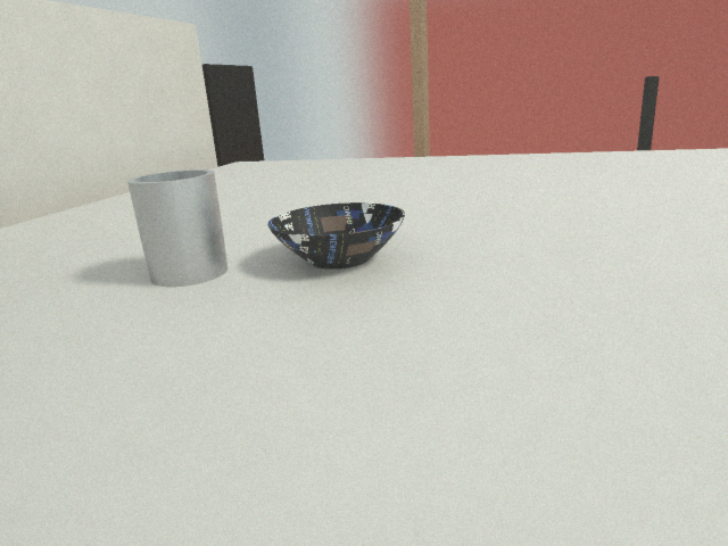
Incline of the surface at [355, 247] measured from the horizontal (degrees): 51
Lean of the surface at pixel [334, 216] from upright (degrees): 37
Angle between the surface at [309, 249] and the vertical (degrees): 40
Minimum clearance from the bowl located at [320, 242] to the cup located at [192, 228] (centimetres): 3.5
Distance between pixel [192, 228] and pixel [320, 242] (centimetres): 9.3
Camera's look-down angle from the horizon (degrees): 19
